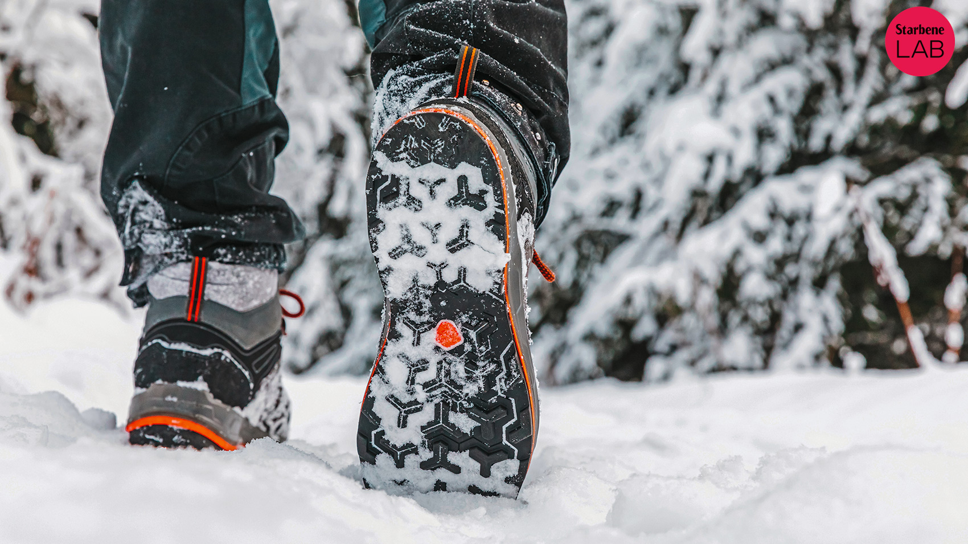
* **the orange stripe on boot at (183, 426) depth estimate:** 60.2 cm
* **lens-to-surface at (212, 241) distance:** 67.3 cm
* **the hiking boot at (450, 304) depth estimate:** 54.0 cm
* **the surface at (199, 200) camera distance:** 68.1 cm
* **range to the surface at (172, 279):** 66.2 cm
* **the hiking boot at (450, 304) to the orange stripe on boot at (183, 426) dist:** 24.1 cm
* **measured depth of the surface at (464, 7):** 59.1 cm
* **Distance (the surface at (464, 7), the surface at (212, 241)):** 29.5 cm
